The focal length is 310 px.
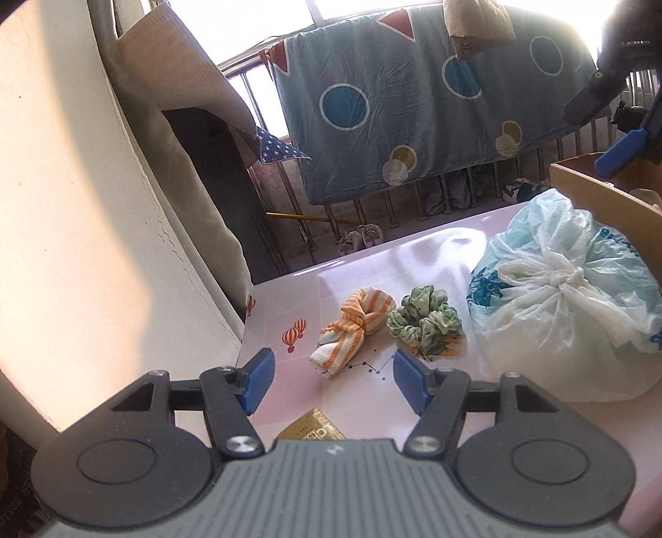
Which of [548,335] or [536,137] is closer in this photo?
[548,335]

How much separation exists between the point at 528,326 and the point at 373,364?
0.606ft

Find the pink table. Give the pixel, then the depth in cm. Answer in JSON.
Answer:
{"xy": [290, 306], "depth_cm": 51.0}

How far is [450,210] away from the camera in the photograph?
4.983 ft

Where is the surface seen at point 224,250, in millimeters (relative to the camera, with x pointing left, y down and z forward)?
(183, -51, 494)

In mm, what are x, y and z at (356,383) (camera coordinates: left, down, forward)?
(-26, 116, 336)

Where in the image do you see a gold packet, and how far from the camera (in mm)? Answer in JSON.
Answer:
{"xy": [313, 426], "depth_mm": 273}

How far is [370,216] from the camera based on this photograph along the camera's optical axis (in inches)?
63.89

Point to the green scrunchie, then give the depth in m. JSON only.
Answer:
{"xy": [424, 321], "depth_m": 0.333}

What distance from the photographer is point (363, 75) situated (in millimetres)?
1154

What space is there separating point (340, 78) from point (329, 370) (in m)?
1.301

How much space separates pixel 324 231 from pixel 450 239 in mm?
1208

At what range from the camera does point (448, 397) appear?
7.8 centimetres

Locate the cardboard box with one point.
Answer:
[604, 195]

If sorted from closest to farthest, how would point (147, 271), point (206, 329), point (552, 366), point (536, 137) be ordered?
1. point (552, 366)
2. point (147, 271)
3. point (206, 329)
4. point (536, 137)

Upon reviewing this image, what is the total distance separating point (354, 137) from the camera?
131.5 centimetres

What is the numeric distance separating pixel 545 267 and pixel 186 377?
40.9 cm

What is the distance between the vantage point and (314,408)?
32.6cm

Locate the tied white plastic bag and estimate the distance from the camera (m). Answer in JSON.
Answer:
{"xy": [567, 311], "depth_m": 0.203}

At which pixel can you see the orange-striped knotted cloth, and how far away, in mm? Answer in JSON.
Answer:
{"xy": [352, 327], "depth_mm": 366}

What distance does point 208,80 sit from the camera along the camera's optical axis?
40.4cm

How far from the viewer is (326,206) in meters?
1.566

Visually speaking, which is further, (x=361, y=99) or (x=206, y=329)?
(x=361, y=99)
